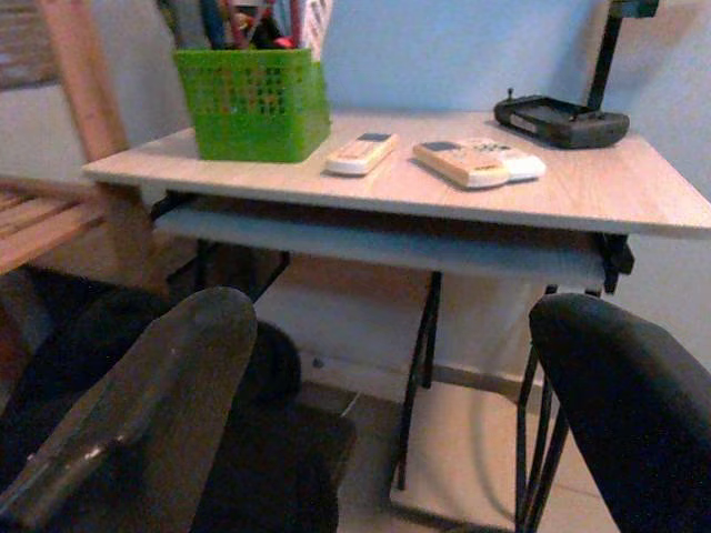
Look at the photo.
How much larger is the depth of the point at x=326, y=372 than that of the point at x=90, y=414? Tell me briefly. About 69.1 cm.
The point at x=520, y=173 is how far from the camera? Tell me briefly. Close to 47.2 cm.
How far is the point at x=326, y=372 from the point at x=90, y=414? Answer in a sentence. My estimate is 70.9 cm.
